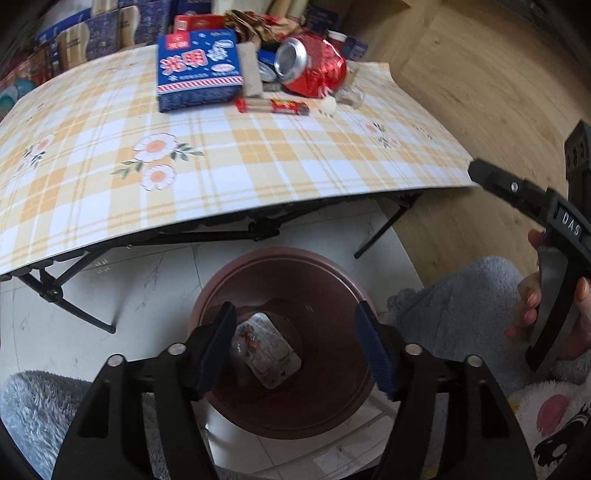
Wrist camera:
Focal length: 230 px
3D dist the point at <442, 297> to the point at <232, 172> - 14.9 inches
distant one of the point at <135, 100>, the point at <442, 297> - the point at <442, 297>
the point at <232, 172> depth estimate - 6.3 inches
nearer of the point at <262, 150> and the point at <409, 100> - the point at <262, 150>
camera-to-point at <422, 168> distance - 10.7 inches
